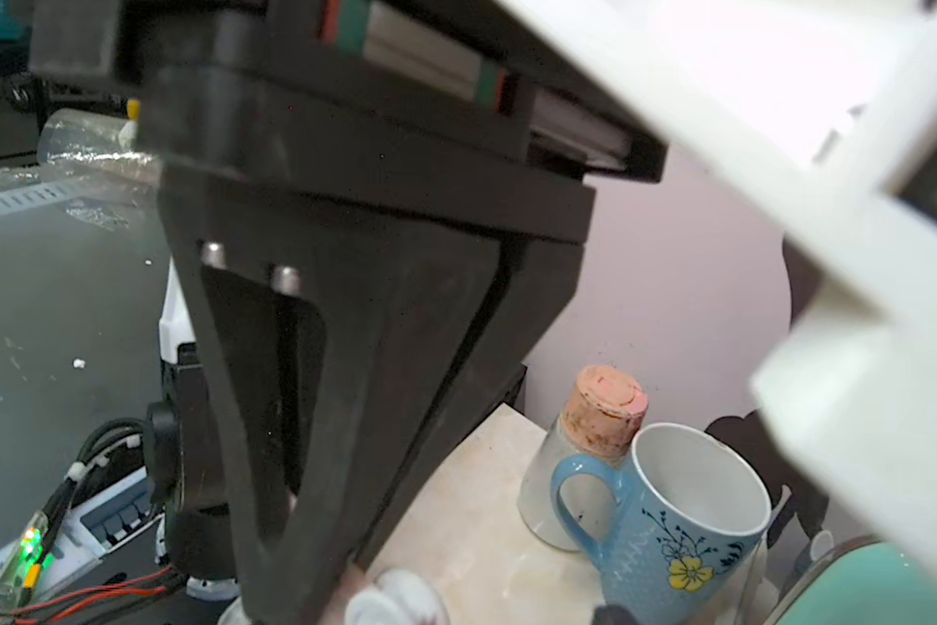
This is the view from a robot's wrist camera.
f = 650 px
I need the width of the mug at column 671, row 578. -> ~11.2cm
